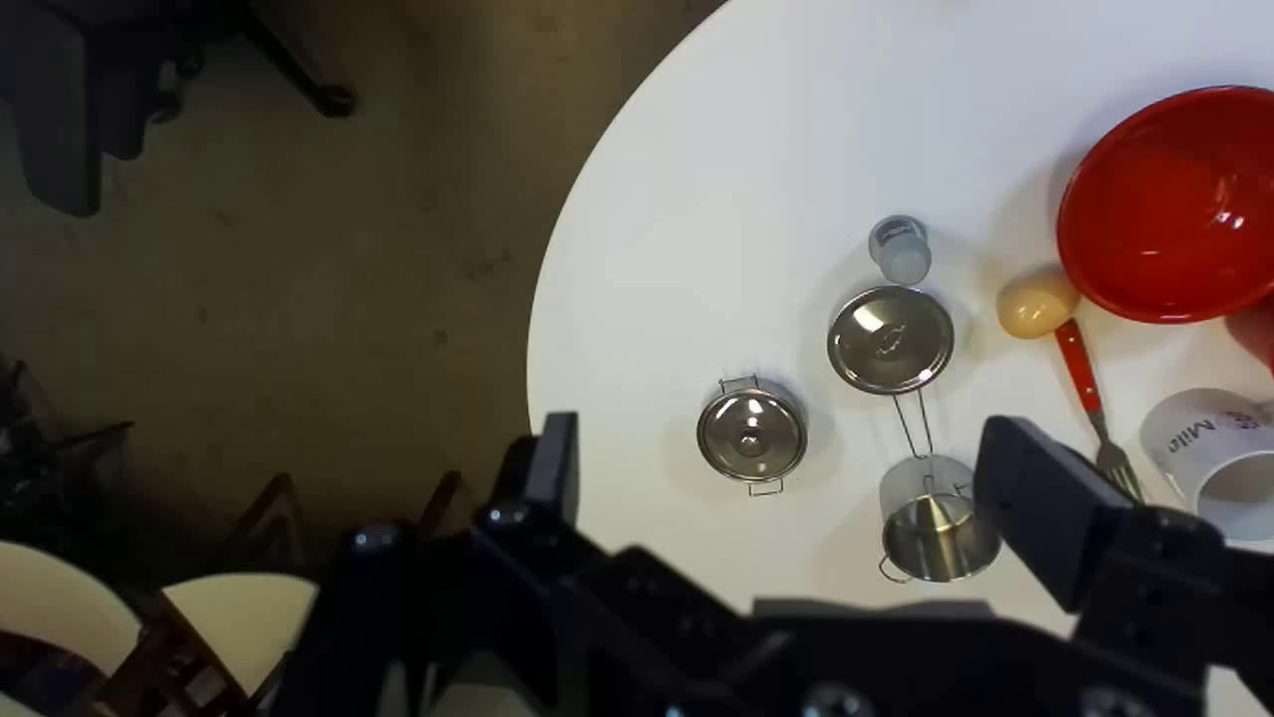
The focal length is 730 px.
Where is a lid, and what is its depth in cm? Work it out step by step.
Pixel: (891, 335)
Endpoints: (827, 340), (953, 340)
Apparent size = 953 - 827 = 126 px
True size ≈ 9.9 cm
Depth = focal length × true size / apparent size = 730 × 9.9 / 126 = 57.4 cm
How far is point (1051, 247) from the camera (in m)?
0.572
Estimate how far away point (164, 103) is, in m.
1.620
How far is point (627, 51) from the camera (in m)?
1.379
